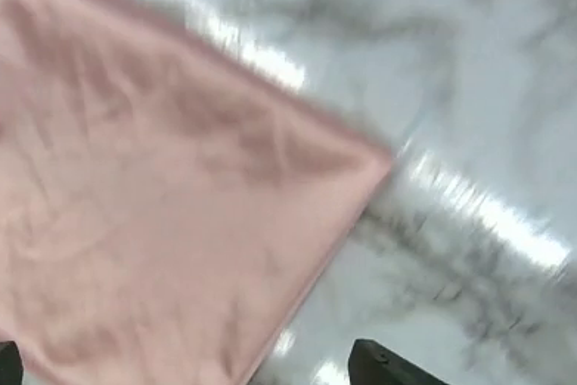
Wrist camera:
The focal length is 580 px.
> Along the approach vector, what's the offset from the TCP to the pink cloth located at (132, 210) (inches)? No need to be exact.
roughly 7 inches
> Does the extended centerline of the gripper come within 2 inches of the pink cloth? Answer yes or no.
no
